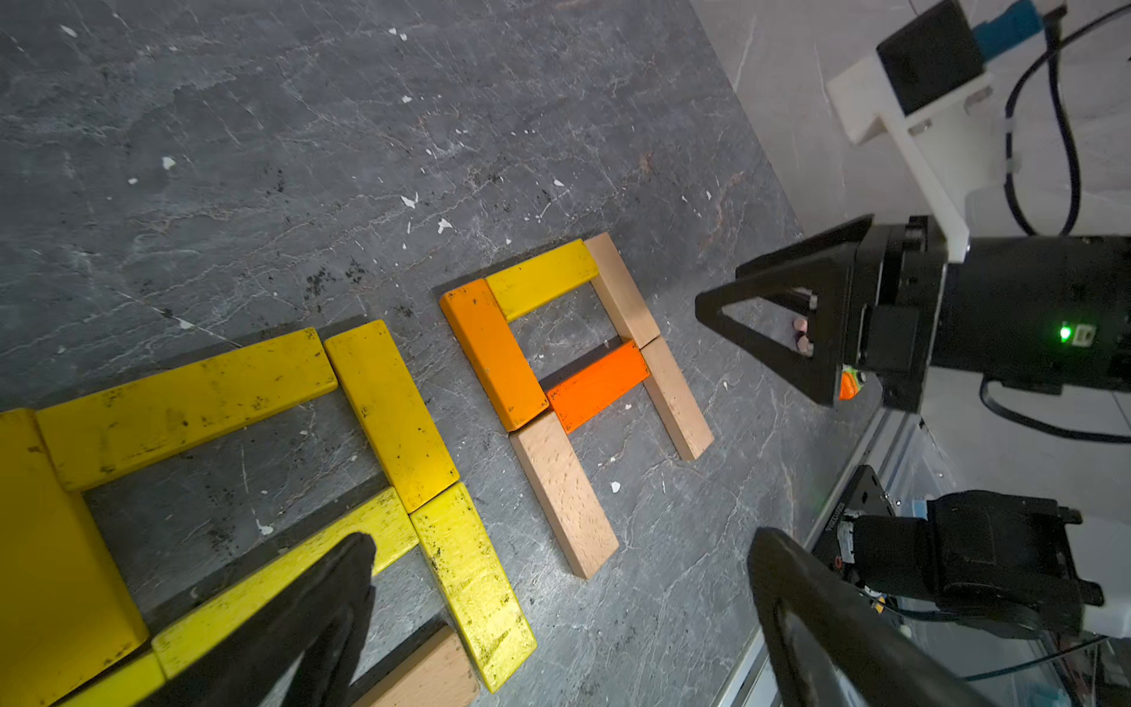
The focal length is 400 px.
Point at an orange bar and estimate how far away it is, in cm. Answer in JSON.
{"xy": [591, 391], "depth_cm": 26.8}
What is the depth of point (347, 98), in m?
0.251
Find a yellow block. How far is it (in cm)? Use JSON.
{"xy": [457, 546], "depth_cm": 19.8}
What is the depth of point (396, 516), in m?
0.189
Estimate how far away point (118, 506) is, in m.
0.153
